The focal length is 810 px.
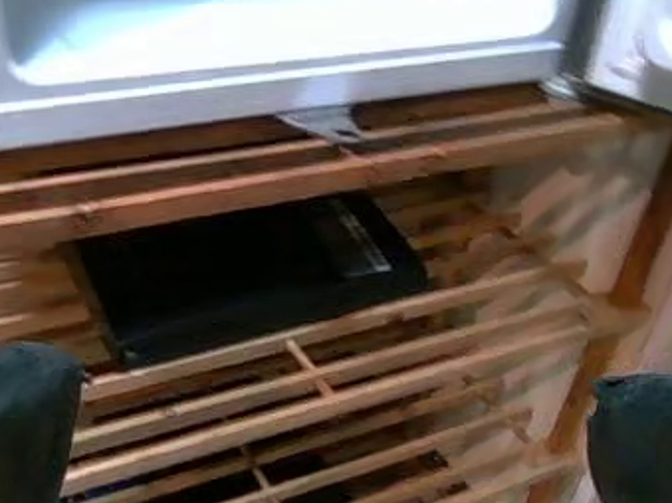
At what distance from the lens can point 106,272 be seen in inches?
22.89

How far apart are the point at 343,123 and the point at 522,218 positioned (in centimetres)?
36.0

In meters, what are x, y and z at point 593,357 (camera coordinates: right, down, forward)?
(0.221, 0.093, 0.706)

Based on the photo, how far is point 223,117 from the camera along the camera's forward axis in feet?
1.49

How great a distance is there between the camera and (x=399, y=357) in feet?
1.98

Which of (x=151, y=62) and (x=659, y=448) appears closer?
(x=659, y=448)

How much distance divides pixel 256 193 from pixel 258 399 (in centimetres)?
17.6

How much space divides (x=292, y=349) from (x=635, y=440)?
0.49 meters

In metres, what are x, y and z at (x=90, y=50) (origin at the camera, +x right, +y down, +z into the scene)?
(-0.134, -0.109, 0.438)

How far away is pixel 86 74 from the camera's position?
41.4 centimetres

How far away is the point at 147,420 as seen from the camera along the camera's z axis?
50.4cm

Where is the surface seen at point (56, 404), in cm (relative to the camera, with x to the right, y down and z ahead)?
(-3.2, 1.8, 8.9)

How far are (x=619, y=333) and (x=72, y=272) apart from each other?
0.45 metres

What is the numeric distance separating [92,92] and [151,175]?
0.179ft

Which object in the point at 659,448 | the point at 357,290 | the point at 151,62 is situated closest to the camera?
the point at 659,448

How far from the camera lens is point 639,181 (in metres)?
0.65

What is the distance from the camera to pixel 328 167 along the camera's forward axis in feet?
1.43

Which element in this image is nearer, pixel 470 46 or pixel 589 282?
pixel 470 46

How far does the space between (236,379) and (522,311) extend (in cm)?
27.2

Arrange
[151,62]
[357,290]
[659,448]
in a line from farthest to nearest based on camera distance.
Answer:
[357,290], [151,62], [659,448]

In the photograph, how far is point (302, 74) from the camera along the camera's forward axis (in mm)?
469

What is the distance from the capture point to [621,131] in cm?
54.1
